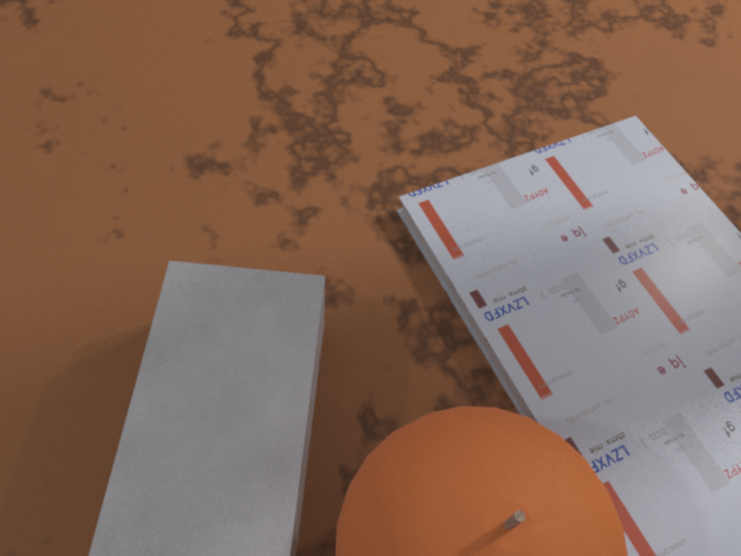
**Question:** What's the range from the camera to the surface at [567, 95]? Report lengths in cm. No need to be exact. Number only.
**Answer:** 35

**Question:** Need the closer of the surface at [552, 423] and the surface at [173, 504] to the camera.
**Answer:** surface at [173, 504]

**Question:** which is deeper the surface at [170, 329] or the surface at [678, 207]
**Answer:** surface at [678, 207]

**Question:** Tell which is farther away: the surface at [220, 409] or the surface at [385, 553].
**Answer:** surface at [220, 409]

